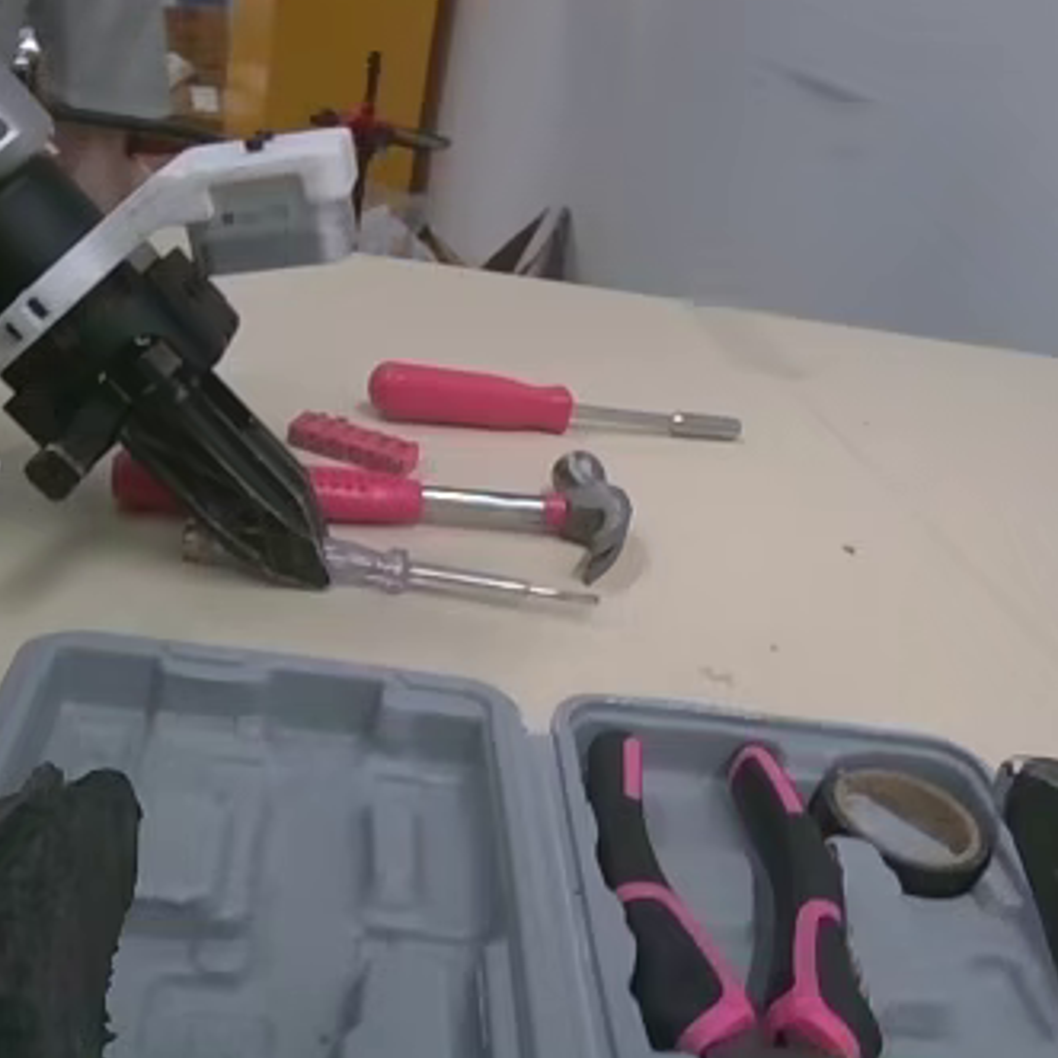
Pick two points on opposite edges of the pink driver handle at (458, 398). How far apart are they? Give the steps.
Real span ≈ 9.0 cm
Opposite edges: (368, 388), (575, 411)
Span in the image = √((575 - 368)² + (411 - 388)²) = 208 px
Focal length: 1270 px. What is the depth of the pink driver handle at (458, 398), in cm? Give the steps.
Distance = focal length × real span / span in the image = 1270 × 9.0 / 208 = 55.0 cm
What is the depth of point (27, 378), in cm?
35.1
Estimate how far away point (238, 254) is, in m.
0.361
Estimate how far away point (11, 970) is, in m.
0.075
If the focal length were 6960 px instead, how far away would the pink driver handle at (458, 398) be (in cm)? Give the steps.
Distance = focal length × real span / span in the image = 6960 × 9.0 / 208 = 301.2 cm
